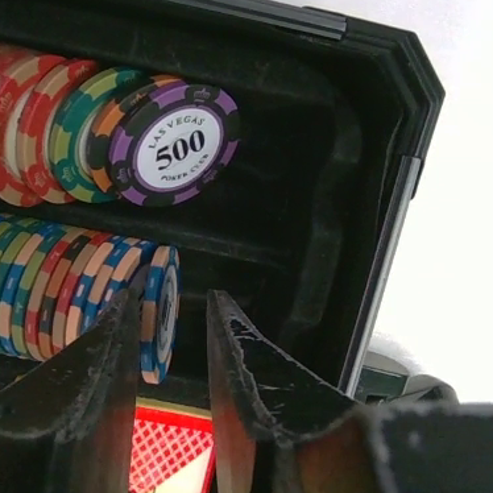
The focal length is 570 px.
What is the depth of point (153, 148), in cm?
15.1
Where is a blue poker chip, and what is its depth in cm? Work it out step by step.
Pixel: (161, 280)
Opposite edges: (150, 383), (166, 245)
Size in pixels = sqrt((166 - 150)^2 + (383 - 245)^2) = 139 px
Actual size: about 3.7 cm
Distance from the camera = focal length * actual size / size in pixels = 570 * 3.7 / 139 = 15.2 cm
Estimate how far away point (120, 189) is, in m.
0.15
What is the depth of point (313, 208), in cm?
14.8
